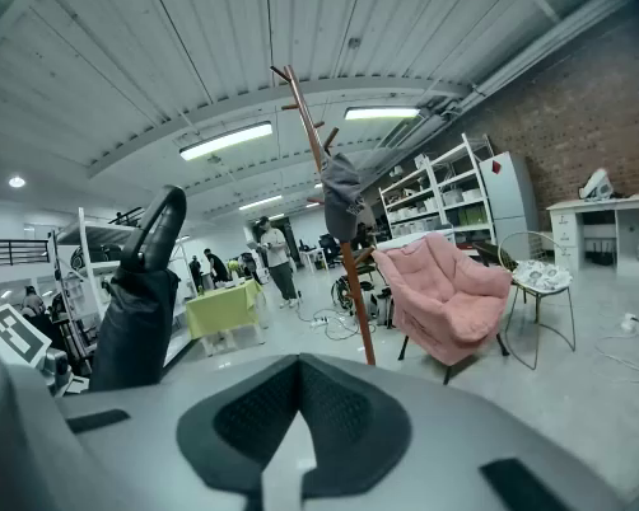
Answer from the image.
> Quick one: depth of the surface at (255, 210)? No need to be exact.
Roughly 442 centimeters.
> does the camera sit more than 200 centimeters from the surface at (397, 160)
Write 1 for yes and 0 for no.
1
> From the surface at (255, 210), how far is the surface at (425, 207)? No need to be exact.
Roughly 371 centimeters.
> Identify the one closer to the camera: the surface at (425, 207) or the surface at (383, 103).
The surface at (383, 103).
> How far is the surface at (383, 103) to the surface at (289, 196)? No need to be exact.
Roughly 285 centimeters.
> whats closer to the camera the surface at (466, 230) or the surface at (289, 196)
The surface at (466, 230).
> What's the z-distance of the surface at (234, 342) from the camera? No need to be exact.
Roughly 223 centimeters.
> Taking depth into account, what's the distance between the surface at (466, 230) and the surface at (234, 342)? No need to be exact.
Roughly 399 centimeters.
